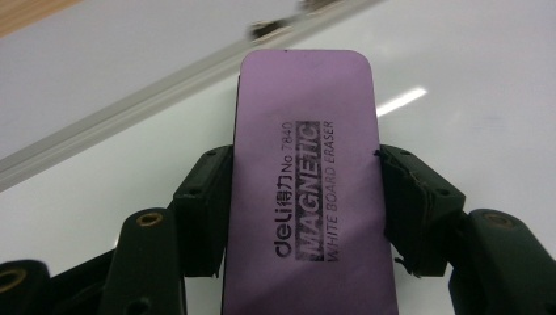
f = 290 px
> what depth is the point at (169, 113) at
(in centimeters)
It's 14.5 cm away.
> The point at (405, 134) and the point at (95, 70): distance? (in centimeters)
It comes to 17.8 cm.
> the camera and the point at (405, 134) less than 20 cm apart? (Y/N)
Y
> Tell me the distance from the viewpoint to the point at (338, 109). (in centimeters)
9.4 cm or so.
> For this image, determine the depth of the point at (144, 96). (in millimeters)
About 150 mm.
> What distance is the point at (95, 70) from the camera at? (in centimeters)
Estimated at 17.1 cm.
